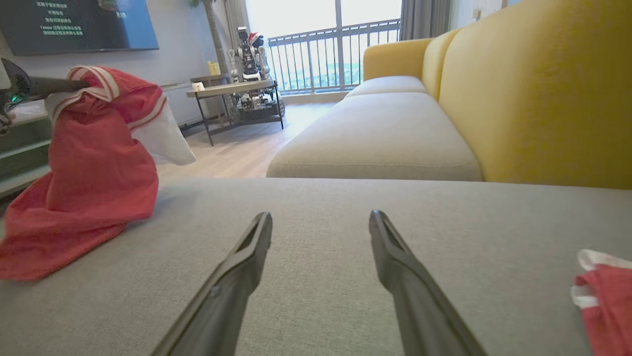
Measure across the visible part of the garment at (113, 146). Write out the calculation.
Real span ~ 26.5 cm
Edges: (73, 260), (138, 78)
Span in the image = sqrt((138 - 73)**2 + (260 - 78)**2) = 193 px
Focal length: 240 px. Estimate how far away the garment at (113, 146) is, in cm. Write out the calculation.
Depth = focal length * real span / span in the image = 240 * 26.5 / 193 = 33.0 cm
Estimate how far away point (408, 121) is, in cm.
83.0
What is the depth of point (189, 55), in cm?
299.0
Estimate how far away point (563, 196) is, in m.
0.316
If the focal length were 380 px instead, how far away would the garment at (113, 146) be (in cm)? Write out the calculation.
Depth = focal length * real span / span in the image = 380 * 26.5 / 193 = 52.2 cm
